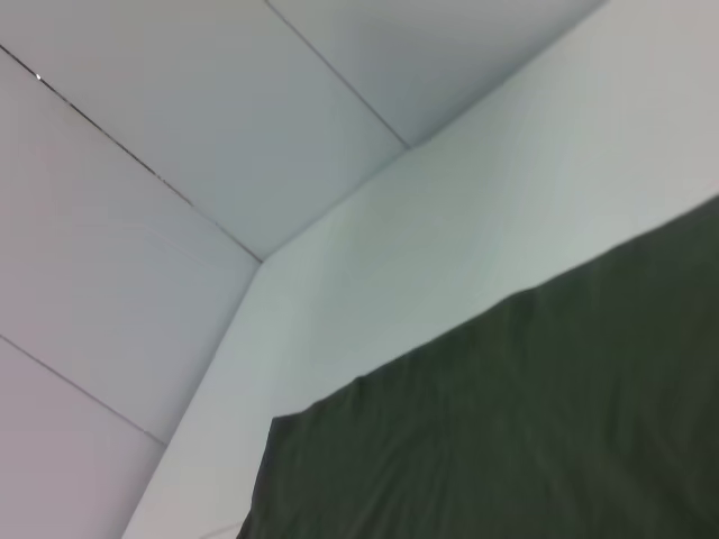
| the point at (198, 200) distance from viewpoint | 45.7 inches. |
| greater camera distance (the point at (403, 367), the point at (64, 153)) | The point at (64, 153). |
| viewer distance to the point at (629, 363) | 16.2 inches. |
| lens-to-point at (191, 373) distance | 42.2 inches. |
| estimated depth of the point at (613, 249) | 19.6 inches. |
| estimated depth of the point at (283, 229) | 46.1 inches. |
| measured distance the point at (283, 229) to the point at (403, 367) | 23.8 inches. |
